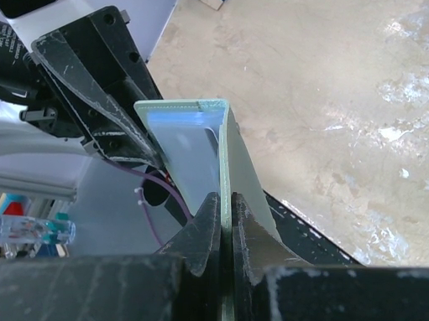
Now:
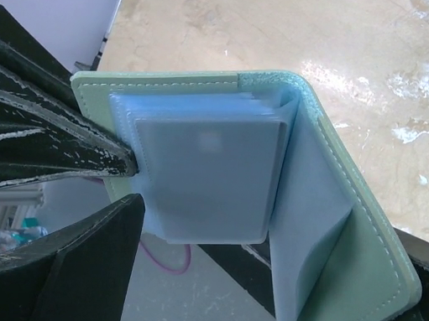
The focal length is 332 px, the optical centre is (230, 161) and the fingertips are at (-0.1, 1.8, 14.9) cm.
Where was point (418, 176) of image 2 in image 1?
[401, 170]
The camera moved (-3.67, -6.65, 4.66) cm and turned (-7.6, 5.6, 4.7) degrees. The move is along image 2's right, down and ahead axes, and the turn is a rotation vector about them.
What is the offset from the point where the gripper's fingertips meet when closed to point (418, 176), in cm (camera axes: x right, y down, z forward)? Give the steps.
In image 1: (401, 170)
Lens distortion: small
Without the rotation = (401, 170) rotated by (7.6, -5.6, -4.7) degrees = (361, 114)
Parallax in y = 114 − 176 = -62 px
Pixels from centre = 114 − 161 = -47 px
Depth = (focal length × move down − pixels from centre × move ahead) / parallax = (332 × (-6.65) − (-47) × 4.66) / (-62) = (-2207.8 − (-219.02)) / (-62) = -1988.78 / (-62) = 32.1 cm
Right of the camera ≈ 18.4 cm
Down from the camera ≈ 1.4 cm
Offset = (right, down, depth) − fingertips = (18.4, 1.4, 32.1) − (-0.1, 1.8, 14.9) = (18.5, -0.4, 17.2) cm
Between the fingers? no
